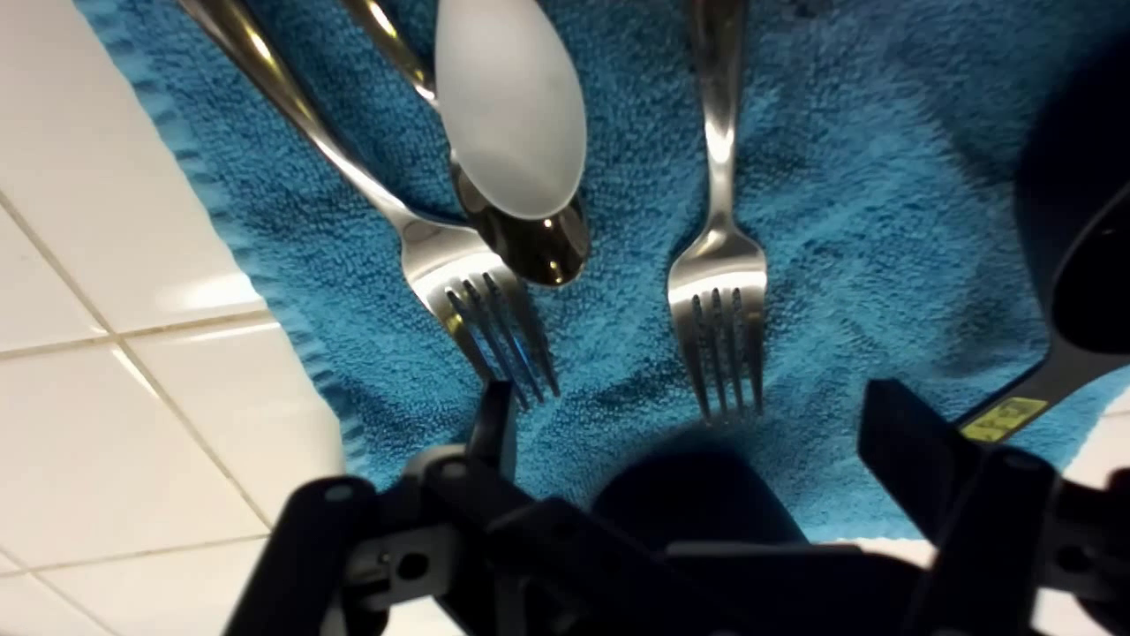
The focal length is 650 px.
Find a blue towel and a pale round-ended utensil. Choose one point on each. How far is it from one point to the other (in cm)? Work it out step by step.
Blue towel: pixel (900, 87), depth: about 15.7 cm
Pale round-ended utensil: pixel (508, 85), depth: about 14.6 cm
Offset across the image: about 9.4 cm
Depth offset = 15.7 - 14.6 = 1.1 cm
Total distance = sqrt(offset across the image^2 + depth offset^2) = sqrt(9.4^2 + 1.1^2) = 9.5 cm
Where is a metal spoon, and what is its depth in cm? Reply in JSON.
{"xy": [543, 246], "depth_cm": 16.7}
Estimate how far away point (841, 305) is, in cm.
20.0
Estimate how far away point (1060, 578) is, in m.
0.113
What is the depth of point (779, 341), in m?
0.206
